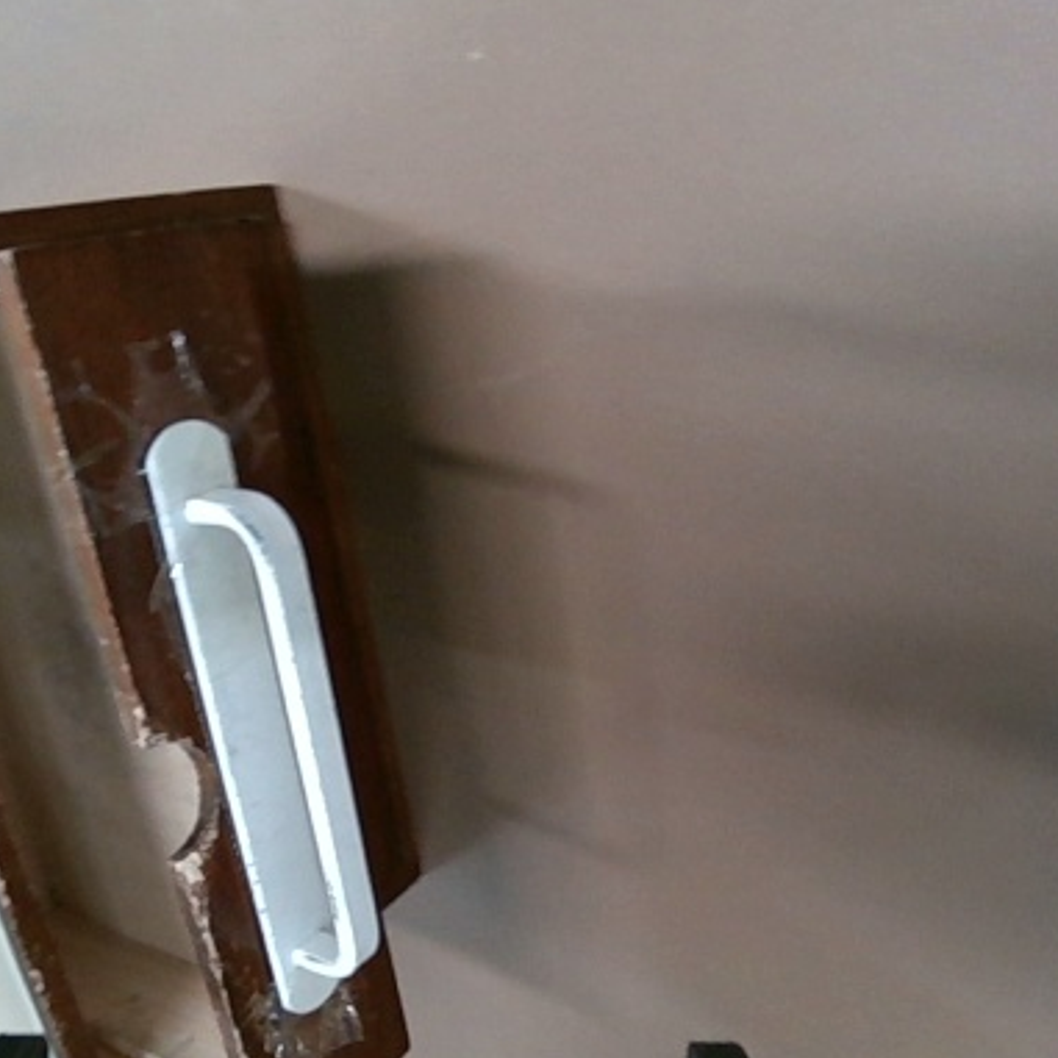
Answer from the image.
How long would the white handle at (237,551) be if I held it up to a ruler? Roughly is fine. Answer: 19 cm
between the white handle at (237,551) and the drawer at (62,337) which is further from camera Answer: the white handle
What's the as-the-crow-flies distance from the drawer at (62,337) to the white handle at (237,551)? Roughly is fine. Answer: 8 cm
